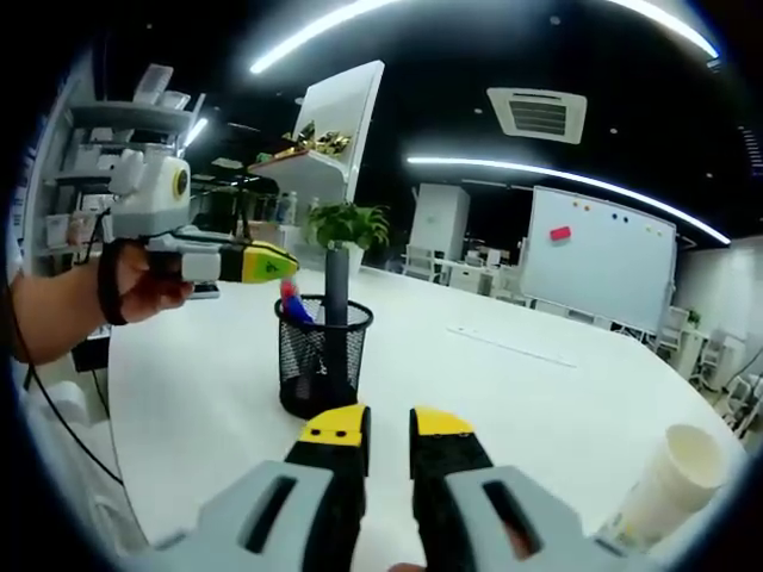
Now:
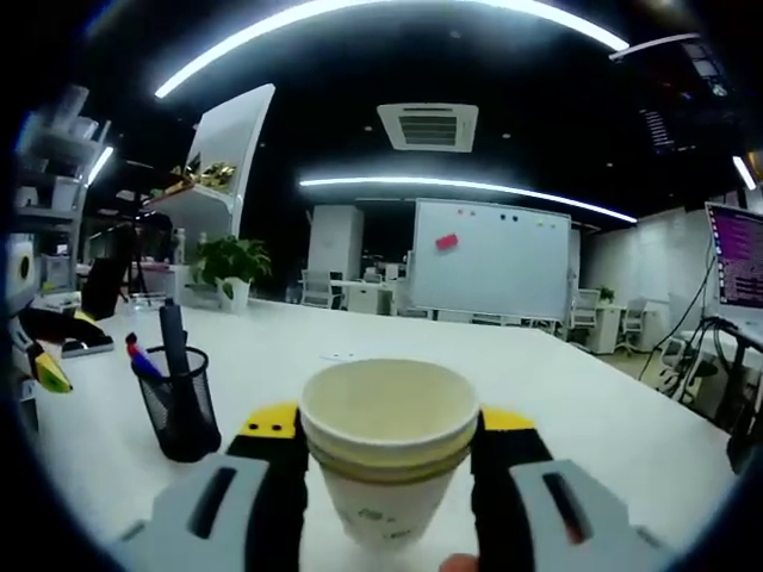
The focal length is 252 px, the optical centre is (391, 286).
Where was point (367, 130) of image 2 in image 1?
[477, 112]
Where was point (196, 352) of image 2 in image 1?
[357, 307]
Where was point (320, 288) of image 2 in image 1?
[422, 265]
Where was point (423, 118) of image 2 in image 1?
[533, 105]
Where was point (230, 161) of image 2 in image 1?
[345, 131]
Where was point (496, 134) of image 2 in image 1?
[604, 128]
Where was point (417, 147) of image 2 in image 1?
[527, 133]
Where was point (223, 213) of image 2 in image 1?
[338, 181]
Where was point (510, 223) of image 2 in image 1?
[621, 224]
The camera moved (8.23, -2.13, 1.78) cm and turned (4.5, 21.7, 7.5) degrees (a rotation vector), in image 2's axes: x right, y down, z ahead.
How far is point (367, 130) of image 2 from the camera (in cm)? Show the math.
Same point in image 1: (477, 112)
Lens distortion: too large to triangulate
Depth by eye ≈ 265.5 cm
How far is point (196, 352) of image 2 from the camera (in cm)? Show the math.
Same point in image 1: (357, 307)
Lens distortion: too large to triangulate
Depth by eye ≈ 20.2 cm
